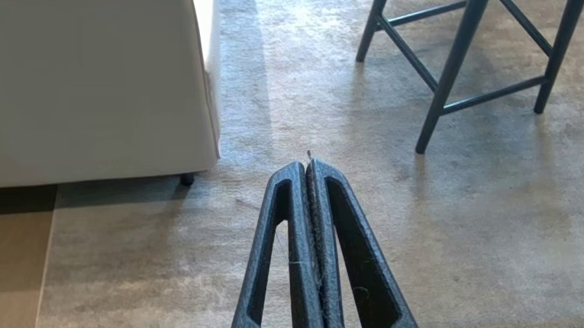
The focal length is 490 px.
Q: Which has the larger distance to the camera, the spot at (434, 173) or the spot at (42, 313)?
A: the spot at (434, 173)
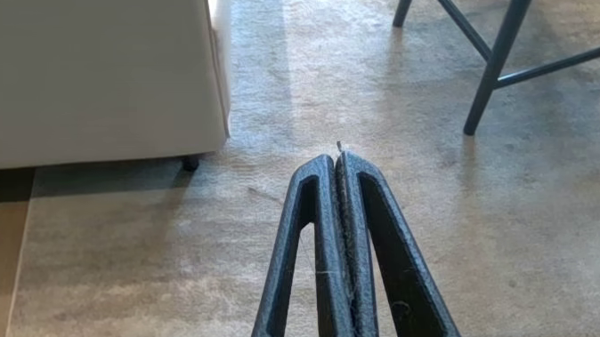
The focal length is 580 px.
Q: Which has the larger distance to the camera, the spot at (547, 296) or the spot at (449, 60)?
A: the spot at (449, 60)
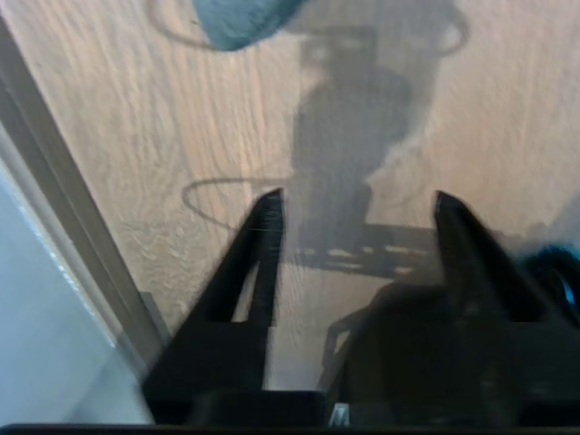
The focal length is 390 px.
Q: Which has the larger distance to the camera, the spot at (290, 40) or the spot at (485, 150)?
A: the spot at (485, 150)
